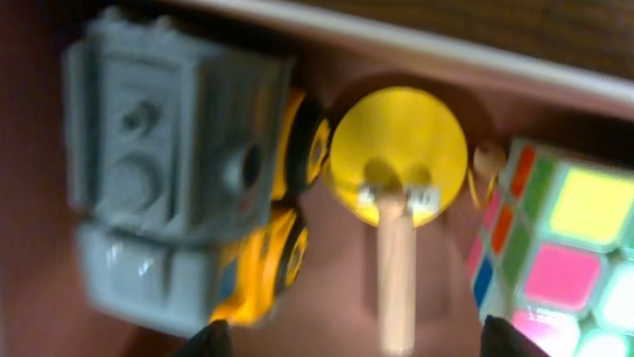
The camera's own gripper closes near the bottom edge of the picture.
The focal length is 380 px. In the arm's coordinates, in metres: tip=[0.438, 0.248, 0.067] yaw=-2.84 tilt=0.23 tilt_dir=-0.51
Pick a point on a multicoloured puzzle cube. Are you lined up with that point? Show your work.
Multicoloured puzzle cube: pixel (596, 266)
Where the gripper would land: (374, 241)
Offset right in the picture ~ 0.060 m
Offset up in the picture ~ 0.019 m, ignoring height (the point only appears below the landing spot because of the viewpoint)
Picture right, in the arm's axes = (cos(yaw), sin(yaw)) = (cos(-2.84), sin(-2.84)) = (-0.955, -0.297)
Picture up, in the arm's axes = (-sin(yaw), cos(yaw)) = (0.297, -0.955)
Move = offset right * picture right + offset up * picture up = 0.060 * (-0.955, -0.297) + 0.019 * (0.297, -0.955) = (-0.052, -0.036) m
New position = tip + move = (0.438, 0.248) + (-0.052, -0.036) = (0.386, 0.212) m
Distance to move = sqrt((-0.052)**2 + (-0.036)**2) = 0.063 m
Lined up (within 0.02 m)? 0.063 >= 0.02, so no
